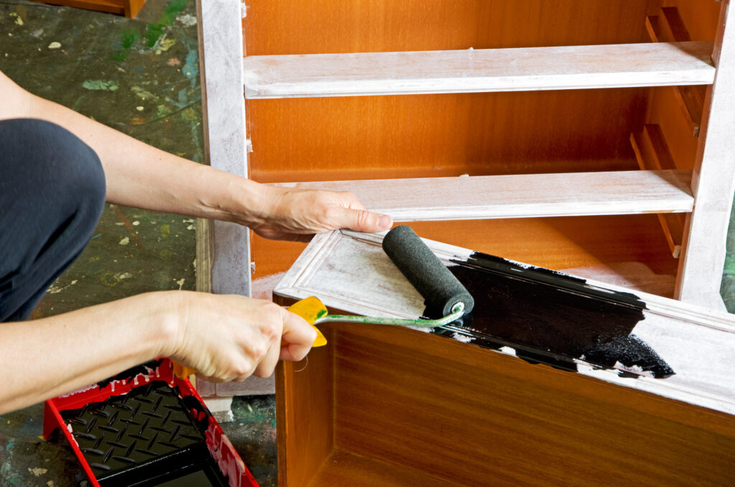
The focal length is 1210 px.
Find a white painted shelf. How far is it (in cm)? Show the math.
Position in the image: (478, 71)
Edges: (246, 79), (709, 64)
Size in the image = √((709 − 246)² + (79 − 64)²) = 463 px
True size ≈ 49.7 cm
Distance = focal length × true size / size in the image = 1210 × 49.7 / 463 = 129.9 cm
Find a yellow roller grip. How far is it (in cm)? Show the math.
Position in the image: (297, 307)
Edges: (174, 372), (325, 309)
Size in the image = √((325 − 174)² + (372 − 309)²) = 164 px
True size ≈ 14.5 cm
Distance = focal length × true size / size in the image = 1210 × 14.5 / 164 = 107.0 cm
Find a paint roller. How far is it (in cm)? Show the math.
Position in the image: (416, 274)
Edges: (174, 366), (451, 274)
Size in the image = √((451 − 174)² + (366 − 274)²) = 292 px
True size ≈ 26.0 cm
Distance = focal length × true size / size in the image = 1210 × 26.0 / 292 = 107.7 cm
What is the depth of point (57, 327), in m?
0.954
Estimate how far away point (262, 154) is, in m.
1.579
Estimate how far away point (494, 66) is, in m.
1.301
